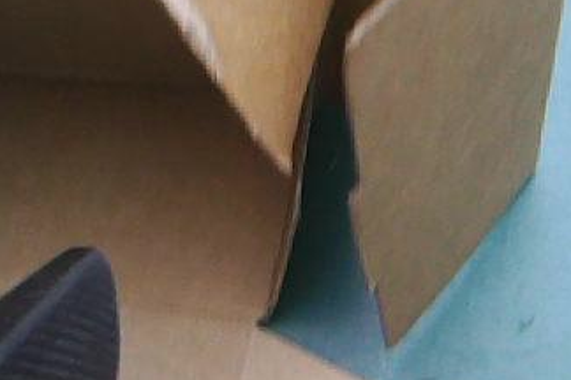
Would you need to slide right to line up with the box located at (37, 101)? Format: JSON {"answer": false}
Work out how far the box located at (37, 101) is from the camera's viewpoint. Report lengths in cm. Format: JSON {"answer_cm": 39.4}
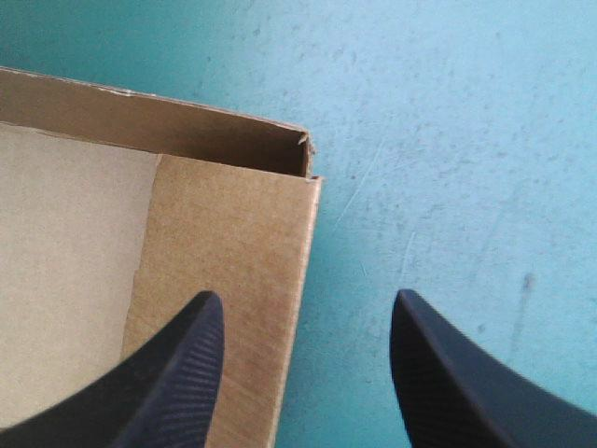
Would you need to slide right to line up with the box located at (144, 201)? Format: JSON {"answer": false}
Work out how far the box located at (144, 201) is from the camera's viewpoint. Report lengths in cm. Format: JSON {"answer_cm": 27.9}
